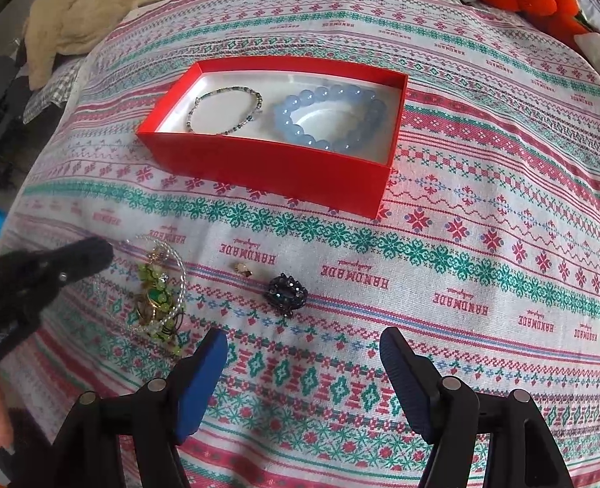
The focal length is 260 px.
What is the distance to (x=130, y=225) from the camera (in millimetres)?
188

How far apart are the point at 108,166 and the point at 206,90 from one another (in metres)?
0.127

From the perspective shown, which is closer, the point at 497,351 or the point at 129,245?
the point at 497,351

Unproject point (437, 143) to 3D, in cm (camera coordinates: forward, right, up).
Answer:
(18.3, 11.1, 8.4)

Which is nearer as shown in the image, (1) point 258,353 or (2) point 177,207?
(1) point 258,353

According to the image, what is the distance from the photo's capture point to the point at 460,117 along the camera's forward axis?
18.3cm

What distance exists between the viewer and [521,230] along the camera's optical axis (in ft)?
0.487

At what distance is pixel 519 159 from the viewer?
0.162 metres

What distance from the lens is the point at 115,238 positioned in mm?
184

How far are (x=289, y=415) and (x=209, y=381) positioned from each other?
6.7 cm

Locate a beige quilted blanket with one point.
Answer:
[89, 9]

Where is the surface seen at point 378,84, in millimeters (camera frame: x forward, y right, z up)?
(160, 56, 116)

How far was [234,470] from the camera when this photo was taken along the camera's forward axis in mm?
115

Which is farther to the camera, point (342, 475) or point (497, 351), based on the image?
point (497, 351)

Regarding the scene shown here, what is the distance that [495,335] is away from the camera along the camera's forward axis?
129mm

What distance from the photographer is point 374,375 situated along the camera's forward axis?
0.133m

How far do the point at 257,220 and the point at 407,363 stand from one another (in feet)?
0.437

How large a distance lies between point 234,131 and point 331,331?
0.146 meters
